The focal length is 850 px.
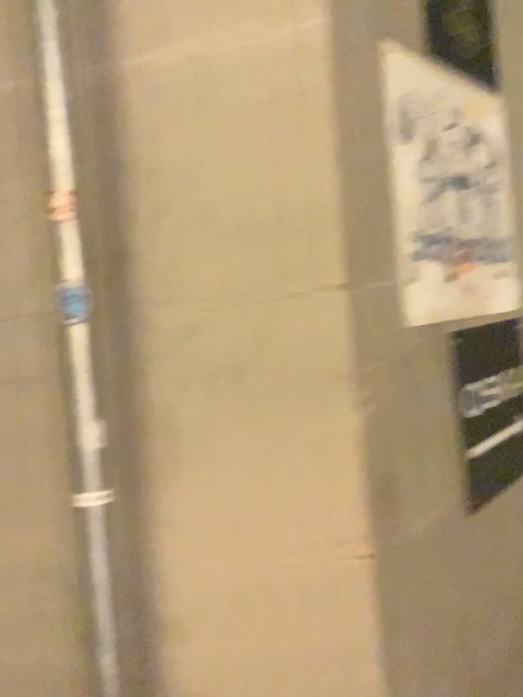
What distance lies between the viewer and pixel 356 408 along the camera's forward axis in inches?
61.3

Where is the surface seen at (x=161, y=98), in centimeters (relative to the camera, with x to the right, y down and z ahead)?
(-19, -46, 155)

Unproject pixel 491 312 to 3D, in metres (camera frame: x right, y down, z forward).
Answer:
(0.46, -0.07, 1.72)

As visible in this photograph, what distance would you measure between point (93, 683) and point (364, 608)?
59 cm

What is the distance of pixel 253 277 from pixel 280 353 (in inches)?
5.7

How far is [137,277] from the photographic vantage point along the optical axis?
1.60m

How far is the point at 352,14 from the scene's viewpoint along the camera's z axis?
1.62m

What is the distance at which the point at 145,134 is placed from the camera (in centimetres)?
157

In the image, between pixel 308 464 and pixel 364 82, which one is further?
pixel 364 82

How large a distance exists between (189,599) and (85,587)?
25cm

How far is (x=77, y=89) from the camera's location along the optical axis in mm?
1548

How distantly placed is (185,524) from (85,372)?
1.14 ft

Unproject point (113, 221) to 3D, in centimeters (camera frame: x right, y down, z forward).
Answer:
(-28, -24, 159)

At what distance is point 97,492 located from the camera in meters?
1.68

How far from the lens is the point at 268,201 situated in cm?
151

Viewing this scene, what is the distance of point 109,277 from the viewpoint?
1613mm

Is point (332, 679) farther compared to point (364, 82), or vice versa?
point (364, 82)

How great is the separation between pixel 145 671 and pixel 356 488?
0.53 meters

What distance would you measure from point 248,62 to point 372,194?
1.28ft

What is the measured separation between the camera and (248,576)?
1571 mm
